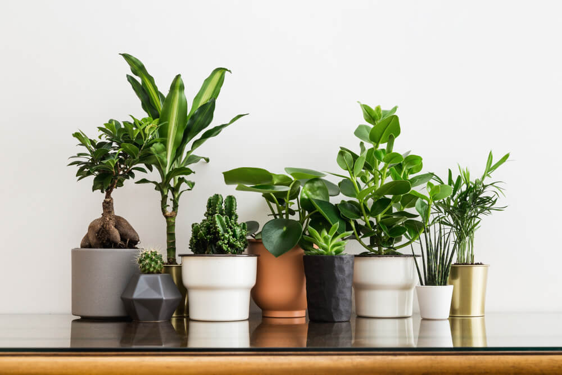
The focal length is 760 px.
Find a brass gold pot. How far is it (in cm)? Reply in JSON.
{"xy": [468, 289], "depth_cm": 149.0}
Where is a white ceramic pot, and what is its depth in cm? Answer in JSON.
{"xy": [218, 285], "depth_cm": 137.2}
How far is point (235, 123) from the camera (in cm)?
162.9
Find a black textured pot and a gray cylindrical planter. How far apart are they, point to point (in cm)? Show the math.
Black textured pot: pixel (329, 287), depth: about 139.5 cm
Gray cylindrical planter: pixel (101, 281), depth: about 141.8 cm
Offset in the image plane: about 42.3 cm
Depth offset = 141.8 - 139.5 = 2.3 cm
Straight-line distance = sqrt(offset in the image plane^2 + depth offset^2) = sqrt(42.3^2 + 2.3^2) = 42.4 cm
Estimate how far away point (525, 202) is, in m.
1.62
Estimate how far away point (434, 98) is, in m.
1.65
